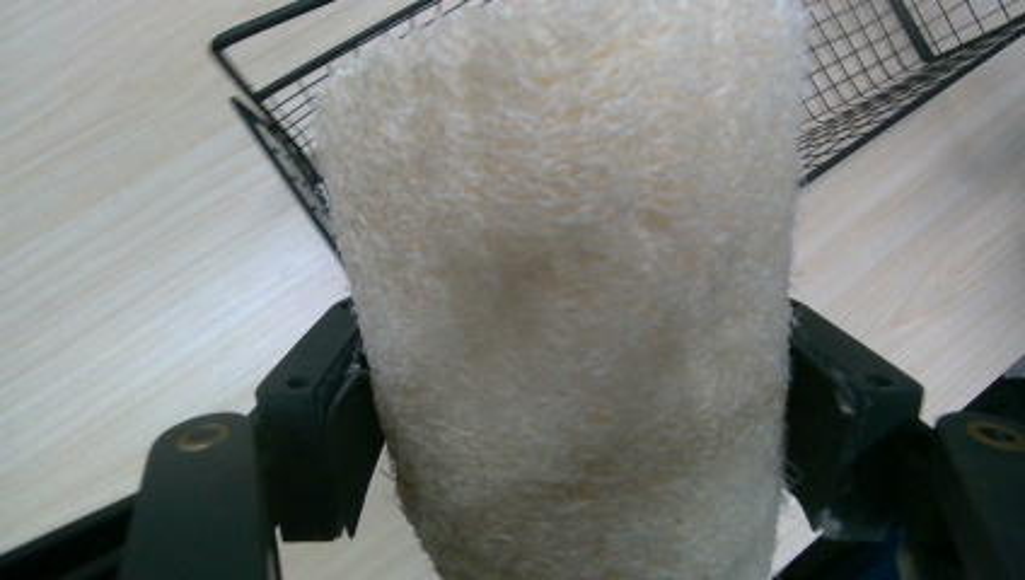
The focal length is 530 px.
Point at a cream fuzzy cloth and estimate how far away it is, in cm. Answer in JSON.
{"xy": [569, 300], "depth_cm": 5.6}
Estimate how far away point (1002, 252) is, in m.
0.336
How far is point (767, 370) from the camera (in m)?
0.065
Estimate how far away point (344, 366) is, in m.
0.077
